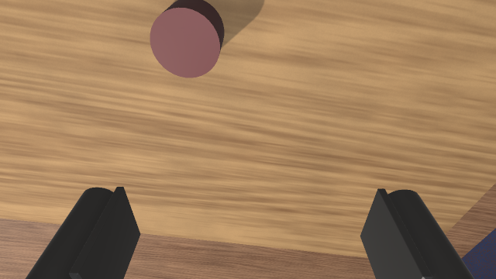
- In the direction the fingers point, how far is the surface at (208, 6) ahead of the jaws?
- 109 mm forward.
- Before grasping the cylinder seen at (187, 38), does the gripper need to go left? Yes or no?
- Yes.
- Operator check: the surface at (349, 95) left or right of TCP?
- Right, judging by the image.
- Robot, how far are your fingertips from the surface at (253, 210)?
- My estimate: 183 mm.
